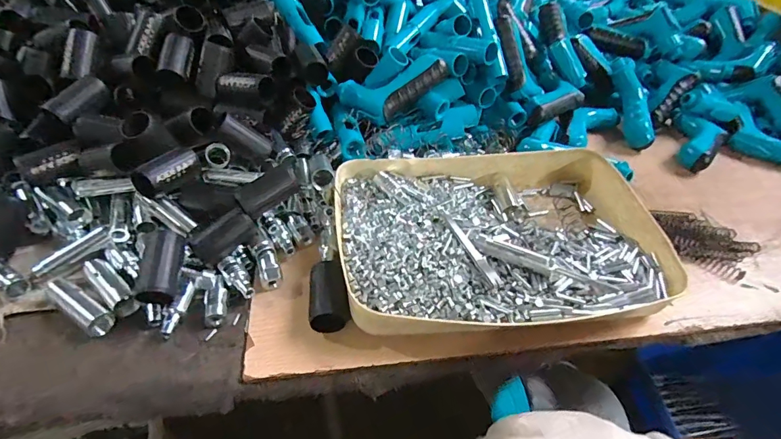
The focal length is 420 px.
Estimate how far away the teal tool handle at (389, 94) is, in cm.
53.2
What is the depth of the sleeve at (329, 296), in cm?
39.7
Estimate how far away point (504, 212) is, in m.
0.43
